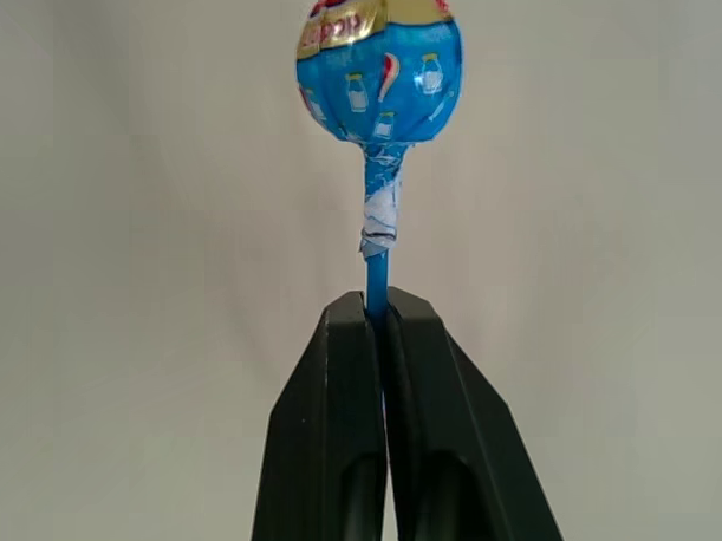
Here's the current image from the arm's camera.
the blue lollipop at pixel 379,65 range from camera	80mm
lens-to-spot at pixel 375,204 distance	87mm
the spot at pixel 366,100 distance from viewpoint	82mm
